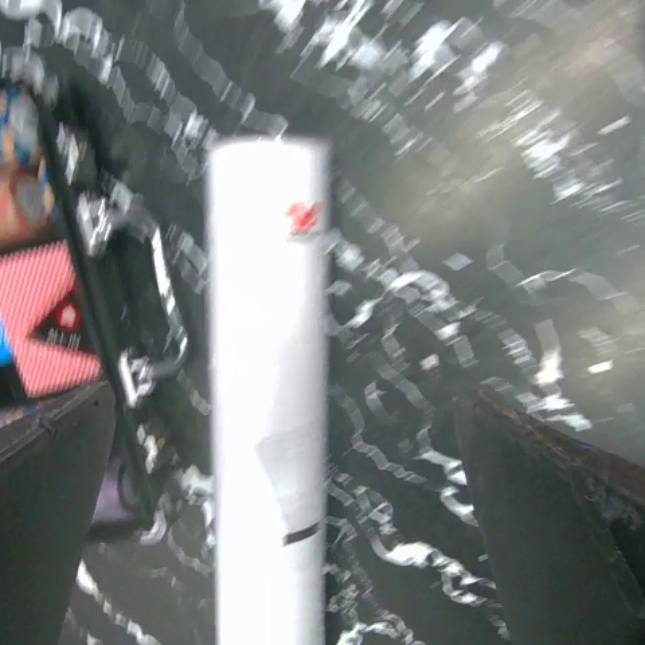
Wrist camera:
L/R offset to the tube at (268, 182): Left: 10 millimetres.
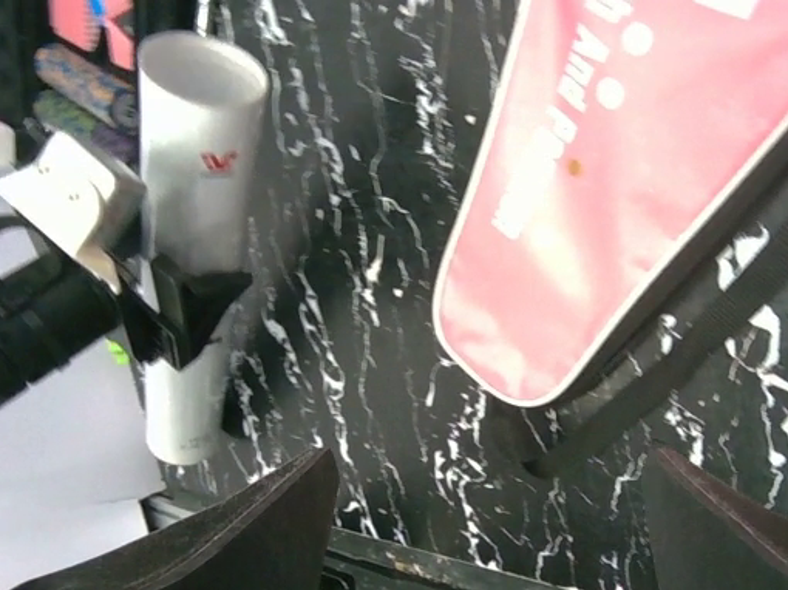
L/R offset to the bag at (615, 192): Right: 57 millimetres.
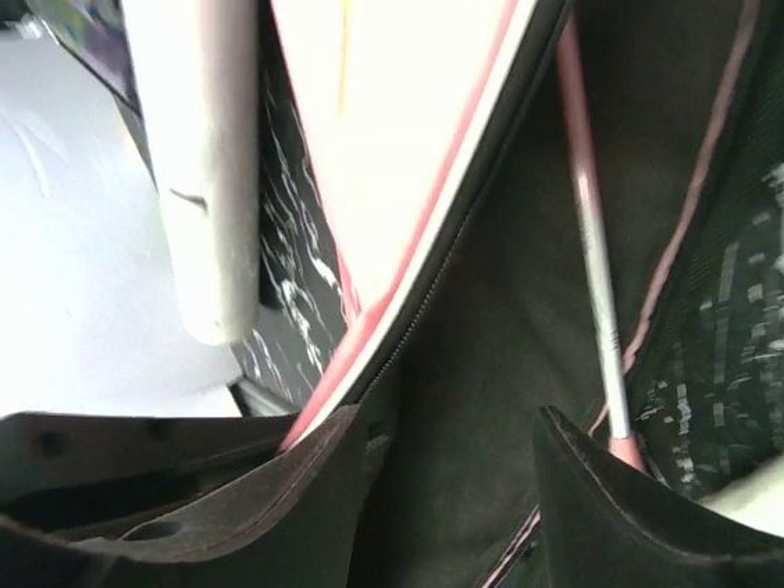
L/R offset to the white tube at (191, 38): Left: 126 millimetres.
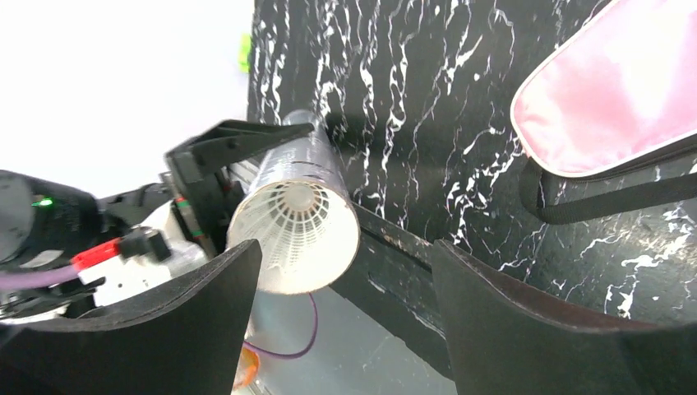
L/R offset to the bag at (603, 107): Right: 199 millimetres.
